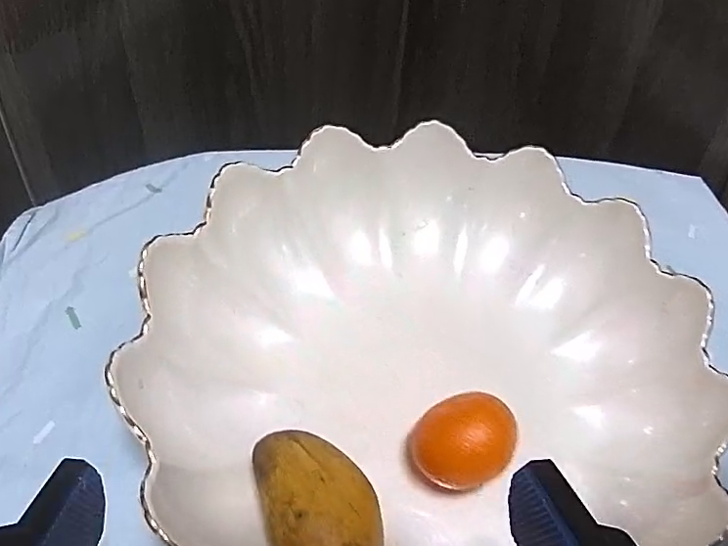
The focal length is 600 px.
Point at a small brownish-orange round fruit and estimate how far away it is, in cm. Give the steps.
Position in the image: (462, 442)
Edge pixels: (418, 471), (510, 410)
Apparent span = √((510 - 418)² + (471 - 410)²) = 110 px
Physical span ≈ 4.9 cm
Distance from the camera = focal length × physical span / apparent span = 600 × 4.9 / 110 = 26.7 cm
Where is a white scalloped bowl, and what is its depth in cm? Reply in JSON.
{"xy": [353, 288], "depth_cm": 32.9}
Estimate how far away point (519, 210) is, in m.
0.326
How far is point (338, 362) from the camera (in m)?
0.308
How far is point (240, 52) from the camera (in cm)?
50.3
